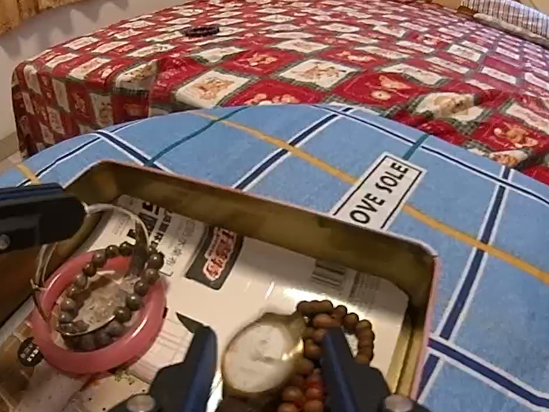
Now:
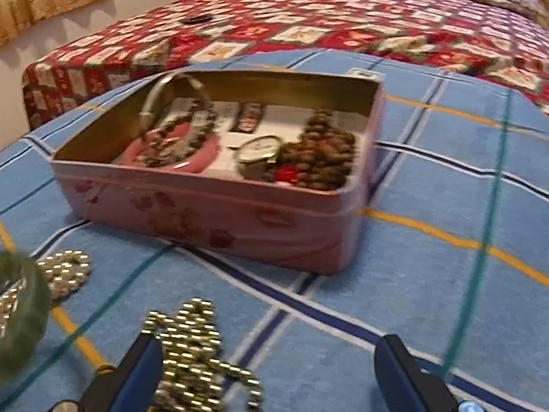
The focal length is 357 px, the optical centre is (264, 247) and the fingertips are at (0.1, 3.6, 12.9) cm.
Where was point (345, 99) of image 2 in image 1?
[374, 258]
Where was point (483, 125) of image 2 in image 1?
out of view
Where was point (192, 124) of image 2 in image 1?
[131, 260]
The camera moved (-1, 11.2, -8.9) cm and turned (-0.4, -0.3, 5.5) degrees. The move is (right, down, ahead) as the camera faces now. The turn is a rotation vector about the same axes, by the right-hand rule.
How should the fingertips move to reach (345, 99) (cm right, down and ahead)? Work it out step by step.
Same point in image 1: (374, 258)
Lens distortion: too large to triangulate
Estimated depth: about 25.2 cm
Right of the camera: about 6.2 cm
Down from the camera: about -11.3 cm
Offset = (right, down, depth) - fingertips = (6.2, -11.3, 25.2) - (0.1, 3.6, 12.9) = (6.1, -14.9, 12.3) cm
Between the fingers? no
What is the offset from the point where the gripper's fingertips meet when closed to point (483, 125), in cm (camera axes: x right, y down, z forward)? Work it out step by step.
Same point in image 1: out of view, so can't triangulate
Estimated depth: about 24.7 cm
Right of the camera: about 18.5 cm
Down from the camera: about -10.2 cm
Offset = (right, down, depth) - fingertips = (18.5, -10.2, 24.7) - (0.1, 3.6, 12.9) = (18.4, -13.8, 11.8) cm
Between the fingers? no
